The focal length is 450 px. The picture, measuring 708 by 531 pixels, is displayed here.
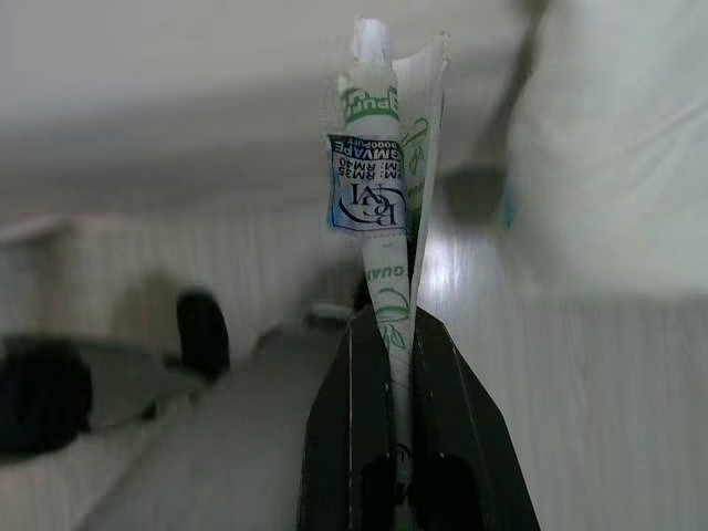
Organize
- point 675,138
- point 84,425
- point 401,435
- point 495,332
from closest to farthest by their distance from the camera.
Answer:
1. point 401,435
2. point 675,138
3. point 84,425
4. point 495,332

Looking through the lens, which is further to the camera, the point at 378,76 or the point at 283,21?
the point at 283,21

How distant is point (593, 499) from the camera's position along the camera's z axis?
2.117 ft

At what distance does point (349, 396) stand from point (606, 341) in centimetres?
67.1

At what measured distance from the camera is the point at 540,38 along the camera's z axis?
17.3 centimetres

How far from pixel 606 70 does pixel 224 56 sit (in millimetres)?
162

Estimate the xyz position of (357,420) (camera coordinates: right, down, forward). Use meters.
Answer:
(0.001, 0.025, 0.068)

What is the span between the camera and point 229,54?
0.207m

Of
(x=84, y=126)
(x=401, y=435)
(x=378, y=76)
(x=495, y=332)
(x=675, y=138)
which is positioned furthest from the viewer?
(x=495, y=332)

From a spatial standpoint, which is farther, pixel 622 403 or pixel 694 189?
pixel 622 403

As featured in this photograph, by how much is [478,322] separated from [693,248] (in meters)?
0.431

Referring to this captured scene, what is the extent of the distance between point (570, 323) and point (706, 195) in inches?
18.75

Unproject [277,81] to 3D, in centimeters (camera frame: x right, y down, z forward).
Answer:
(-3.7, -8.6, 21.7)

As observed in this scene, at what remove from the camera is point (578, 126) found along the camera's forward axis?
0.183 meters

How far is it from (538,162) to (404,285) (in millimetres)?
142

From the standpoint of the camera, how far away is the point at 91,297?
27.10 inches

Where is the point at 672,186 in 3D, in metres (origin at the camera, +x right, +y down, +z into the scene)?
(0.137, -0.031, 0.193)

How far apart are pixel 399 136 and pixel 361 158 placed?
12mm

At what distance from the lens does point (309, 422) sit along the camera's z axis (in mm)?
69

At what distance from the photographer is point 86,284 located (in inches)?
27.02

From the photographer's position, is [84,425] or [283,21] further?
[84,425]

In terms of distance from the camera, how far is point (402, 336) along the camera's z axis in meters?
0.083

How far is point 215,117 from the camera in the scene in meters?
0.240
